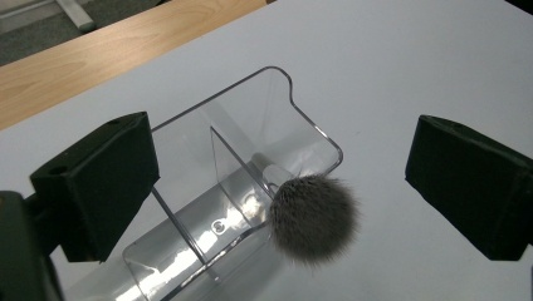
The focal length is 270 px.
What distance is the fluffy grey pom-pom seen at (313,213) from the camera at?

I'd say 7.8 cm.

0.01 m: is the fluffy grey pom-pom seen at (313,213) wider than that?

yep

